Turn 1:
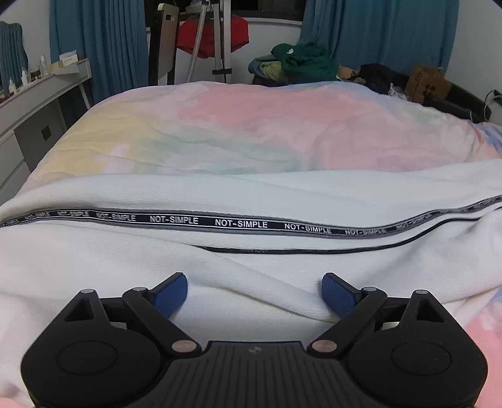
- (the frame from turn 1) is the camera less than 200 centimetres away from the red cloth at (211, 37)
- yes
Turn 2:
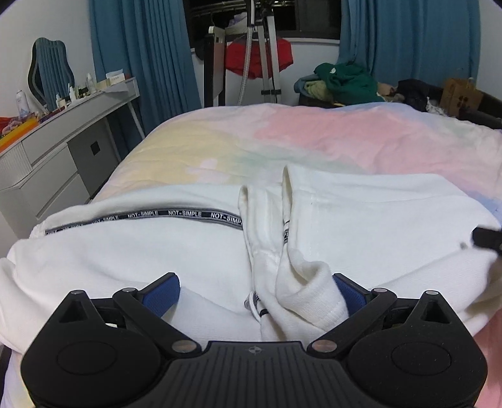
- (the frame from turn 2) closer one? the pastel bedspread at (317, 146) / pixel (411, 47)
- the pastel bedspread at (317, 146)
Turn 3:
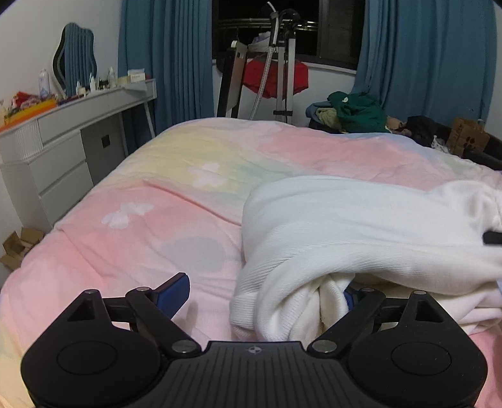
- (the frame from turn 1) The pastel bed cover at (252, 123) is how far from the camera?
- 40.2 centimetres
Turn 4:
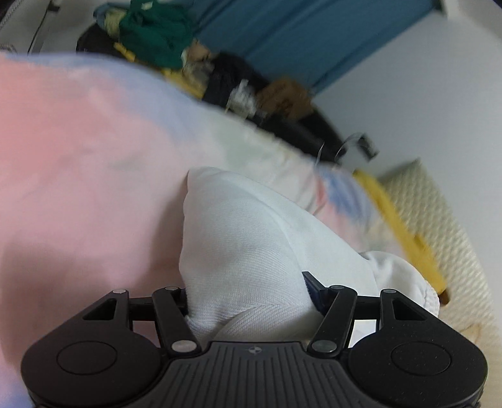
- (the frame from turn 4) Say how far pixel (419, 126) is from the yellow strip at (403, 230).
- 77.0 centimetres
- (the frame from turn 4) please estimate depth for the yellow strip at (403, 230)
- 96.8 centimetres
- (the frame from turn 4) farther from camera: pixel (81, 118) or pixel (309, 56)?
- pixel (309, 56)
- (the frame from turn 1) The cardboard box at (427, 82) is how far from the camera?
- 121.9 centimetres
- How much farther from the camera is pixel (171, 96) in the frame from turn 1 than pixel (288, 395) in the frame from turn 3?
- 39.3 centimetres
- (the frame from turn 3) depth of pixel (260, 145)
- 52.0 centimetres
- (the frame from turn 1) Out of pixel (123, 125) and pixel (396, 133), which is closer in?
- pixel (123, 125)
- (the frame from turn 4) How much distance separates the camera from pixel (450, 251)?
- 92.7 centimetres
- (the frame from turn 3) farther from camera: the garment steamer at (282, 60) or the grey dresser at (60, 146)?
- the garment steamer
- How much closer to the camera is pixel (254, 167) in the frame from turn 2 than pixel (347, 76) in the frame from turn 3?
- 110.1 centimetres
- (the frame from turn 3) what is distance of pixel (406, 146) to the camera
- 57.1 centimetres
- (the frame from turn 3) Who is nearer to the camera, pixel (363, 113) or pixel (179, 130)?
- pixel (179, 130)
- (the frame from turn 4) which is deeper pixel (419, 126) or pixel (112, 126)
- pixel (419, 126)
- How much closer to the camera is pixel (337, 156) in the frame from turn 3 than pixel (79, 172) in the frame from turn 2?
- 90.1 centimetres
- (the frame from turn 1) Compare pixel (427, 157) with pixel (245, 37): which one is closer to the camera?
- pixel (427, 157)
